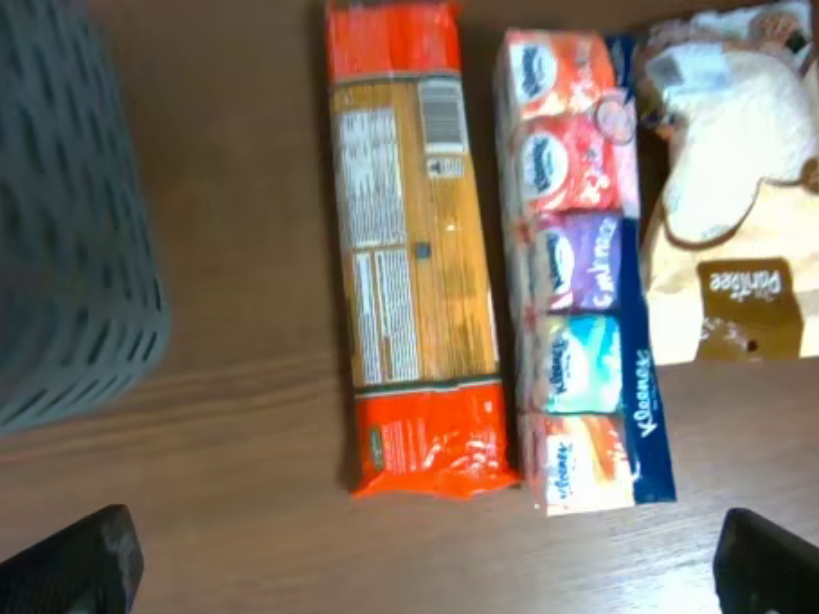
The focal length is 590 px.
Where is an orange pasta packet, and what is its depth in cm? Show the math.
Location: (427, 380)
Edges: (343, 255), (483, 246)
Apparent size = sqrt((483 - 343)**2 + (255 - 246)**2) = 140 px
Real size ~ 8.2 cm
Depth = focal length * real size / apparent size = 590 * 8.2 / 140 = 34.6 cm
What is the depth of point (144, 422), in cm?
34.7
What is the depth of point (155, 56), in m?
0.370
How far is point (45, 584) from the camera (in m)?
0.072
